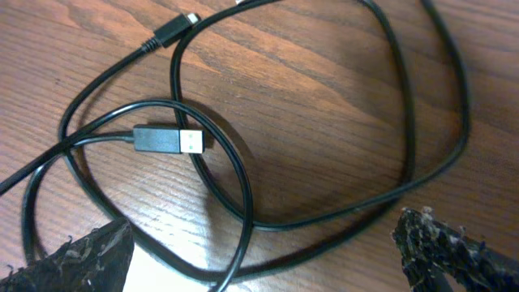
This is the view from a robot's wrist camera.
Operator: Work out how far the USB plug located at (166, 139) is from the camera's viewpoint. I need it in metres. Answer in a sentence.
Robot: The estimated depth of the USB plug located at (166, 139) from the camera is 0.14m.
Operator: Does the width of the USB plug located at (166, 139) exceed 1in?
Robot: nope
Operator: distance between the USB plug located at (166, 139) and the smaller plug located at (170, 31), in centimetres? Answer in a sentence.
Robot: Measured point to point, the USB plug located at (166, 139) and the smaller plug located at (170, 31) are 7cm apart.
